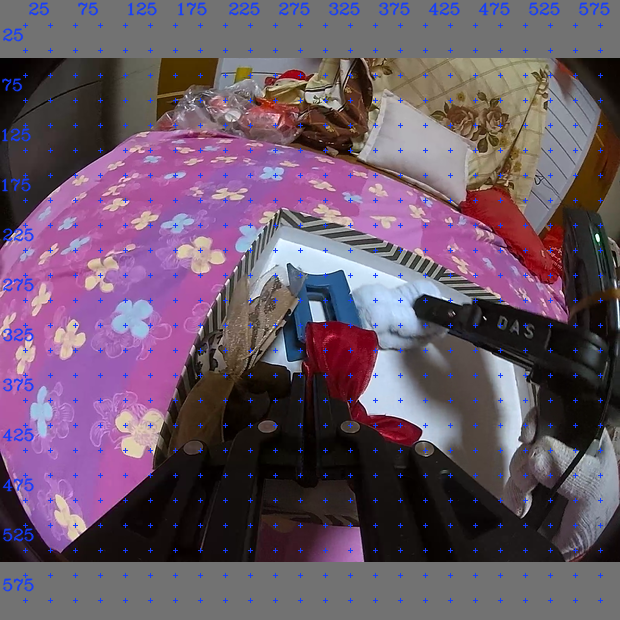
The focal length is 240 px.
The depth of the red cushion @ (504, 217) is 51cm.
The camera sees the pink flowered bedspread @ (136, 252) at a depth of 19cm.
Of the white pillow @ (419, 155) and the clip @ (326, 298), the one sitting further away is the white pillow.
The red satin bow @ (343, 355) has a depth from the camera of 13cm.
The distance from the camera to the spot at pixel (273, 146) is 45cm.
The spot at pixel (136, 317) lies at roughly 15cm from the camera.
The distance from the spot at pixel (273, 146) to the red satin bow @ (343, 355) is 54cm.
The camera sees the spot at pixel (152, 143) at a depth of 34cm.
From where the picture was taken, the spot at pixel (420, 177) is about 61cm away.
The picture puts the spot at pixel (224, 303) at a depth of 14cm.
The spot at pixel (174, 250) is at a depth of 20cm.
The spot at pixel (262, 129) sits 51cm from the camera.
